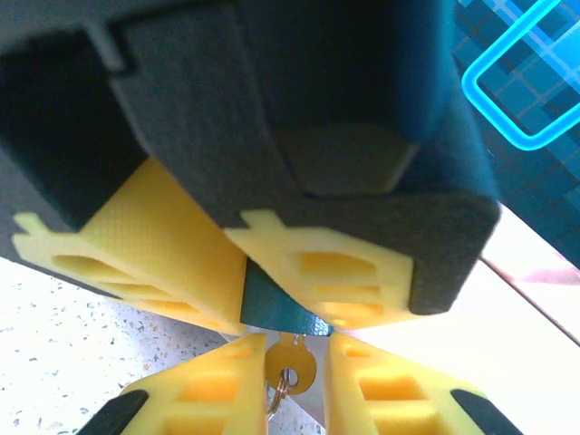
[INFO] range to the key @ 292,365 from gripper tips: 0.8 cm
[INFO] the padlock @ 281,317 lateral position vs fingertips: left 0.4 cm
